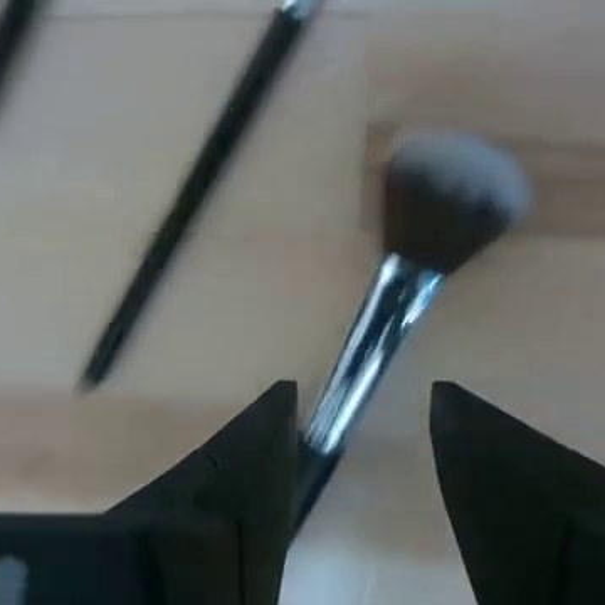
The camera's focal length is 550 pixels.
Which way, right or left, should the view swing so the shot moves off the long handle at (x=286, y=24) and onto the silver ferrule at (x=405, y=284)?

Right

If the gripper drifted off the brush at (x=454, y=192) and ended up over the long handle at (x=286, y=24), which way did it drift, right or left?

Left

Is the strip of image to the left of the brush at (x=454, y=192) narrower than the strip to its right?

No

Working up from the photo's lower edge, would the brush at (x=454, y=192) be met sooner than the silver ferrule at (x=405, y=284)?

No

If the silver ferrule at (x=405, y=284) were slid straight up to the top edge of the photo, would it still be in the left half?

No

